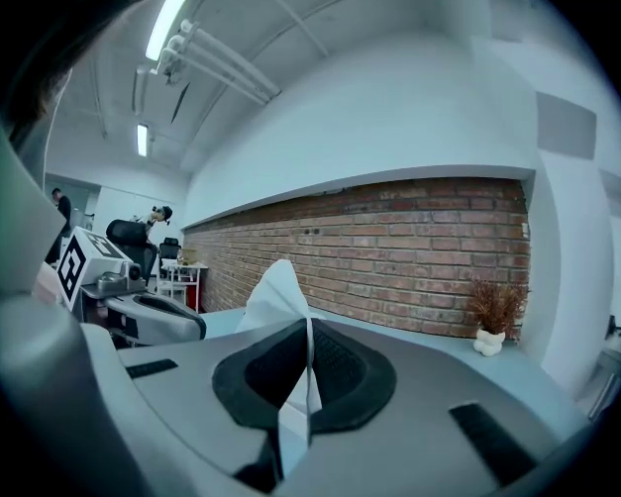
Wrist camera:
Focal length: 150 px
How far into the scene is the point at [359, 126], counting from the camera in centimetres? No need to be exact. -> 65 centimeters
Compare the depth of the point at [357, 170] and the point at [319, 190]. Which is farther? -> the point at [319, 190]
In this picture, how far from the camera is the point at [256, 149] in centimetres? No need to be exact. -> 126 centimeters
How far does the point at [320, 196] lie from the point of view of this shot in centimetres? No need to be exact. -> 91 centimeters
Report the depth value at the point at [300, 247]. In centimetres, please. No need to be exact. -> 96 centimeters
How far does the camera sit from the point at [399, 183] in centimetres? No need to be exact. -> 64 centimeters
